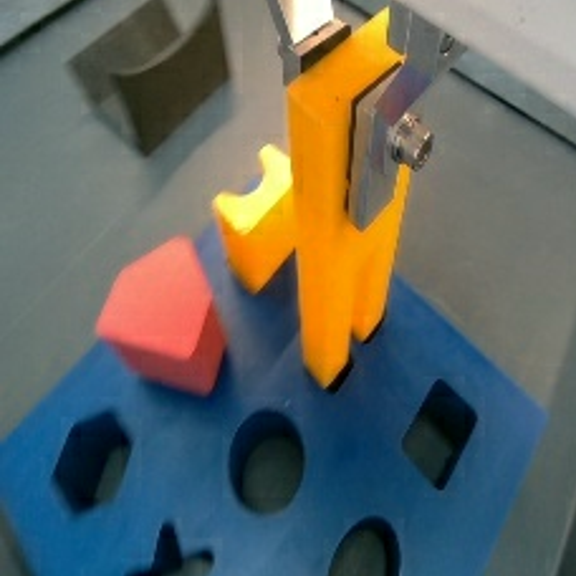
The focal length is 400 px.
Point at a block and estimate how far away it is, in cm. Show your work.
Position in the image: (160, 314)
Endpoints: (111, 289), (221, 326)
Size in pixels = √((221 - 111)² + (326 - 289)²) = 116 px
Physical size ≈ 5.8 cm
Depth = focal length × physical size / size in pixels = 400 × 5.8 / 116 = 20.0 cm
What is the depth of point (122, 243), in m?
0.339
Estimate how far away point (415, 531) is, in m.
0.201
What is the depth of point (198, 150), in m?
0.386
